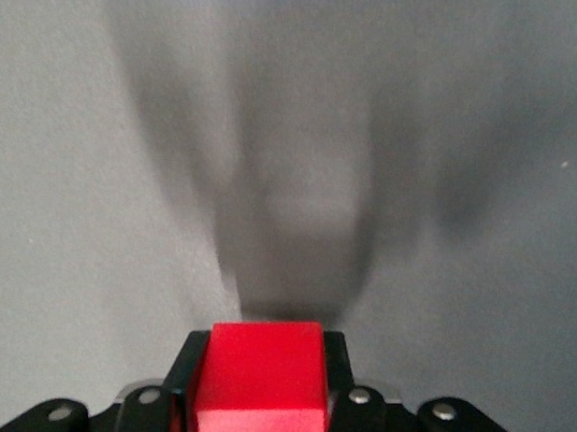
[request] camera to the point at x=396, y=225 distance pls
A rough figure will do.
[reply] The point at x=396, y=225 sits about 0.16 m away.
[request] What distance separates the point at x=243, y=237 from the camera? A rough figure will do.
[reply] The depth is 0.16 m.
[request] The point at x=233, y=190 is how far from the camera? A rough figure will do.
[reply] The point at x=233, y=190 sits about 0.16 m away.
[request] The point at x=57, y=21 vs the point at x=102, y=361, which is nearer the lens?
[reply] The point at x=57, y=21, it seems.
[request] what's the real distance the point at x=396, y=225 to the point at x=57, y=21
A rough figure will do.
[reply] Straight line: 0.12 m.
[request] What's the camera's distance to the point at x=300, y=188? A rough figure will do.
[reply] Its depth is about 0.15 m.
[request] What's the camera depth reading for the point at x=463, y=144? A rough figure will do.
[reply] Roughly 0.15 m from the viewpoint.
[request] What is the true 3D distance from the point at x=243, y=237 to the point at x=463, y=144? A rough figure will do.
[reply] About 0.08 m, straight-line.
